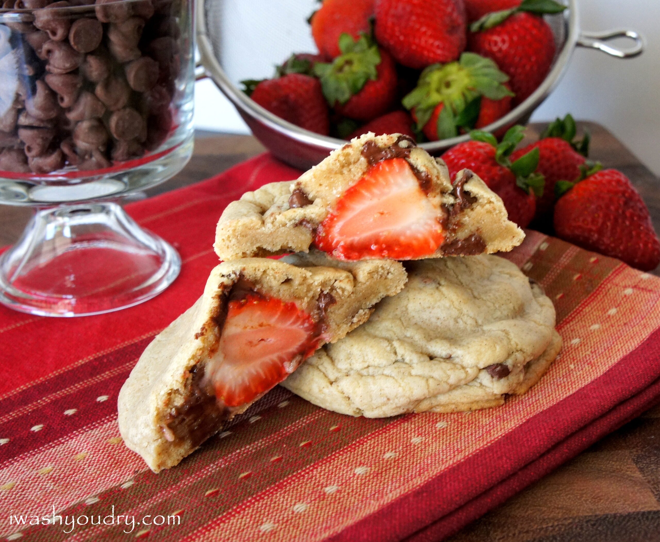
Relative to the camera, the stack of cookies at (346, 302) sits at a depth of 10.8 in.
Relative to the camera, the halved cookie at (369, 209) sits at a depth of 10.7 in.
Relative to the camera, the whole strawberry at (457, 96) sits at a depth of 16.5 in.
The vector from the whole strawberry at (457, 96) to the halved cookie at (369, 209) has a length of 6.4 in.
